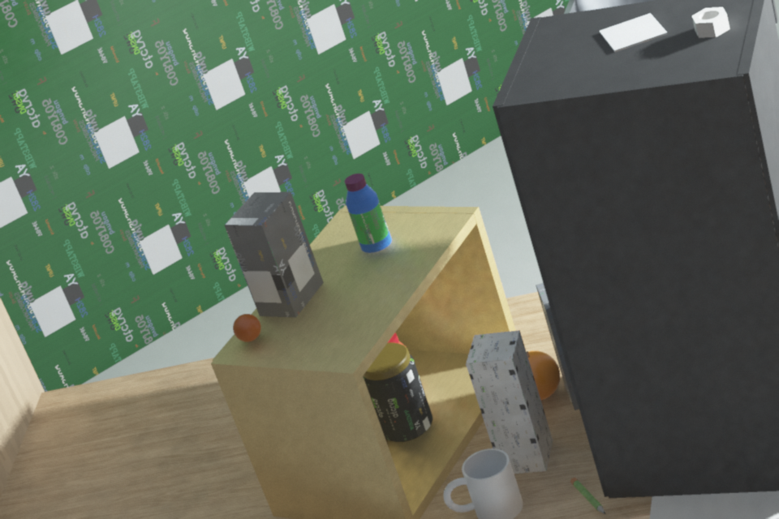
1. the ball located at (247, 328) further from lens than the surface at (34, 425)
Return a boolean.
False
2. Q: distance between the box located at (510, 400) and the surface at (644, 336)? Roughly is fine.
28 centimeters.
3. Would the box located at (510, 400) be more than 400 centimeters from the camera in this shot? Return a boolean.
False
4. how far is it the ball located at (247, 328) to the surface at (449, 291)
Roughly is fine.
40 centimeters.
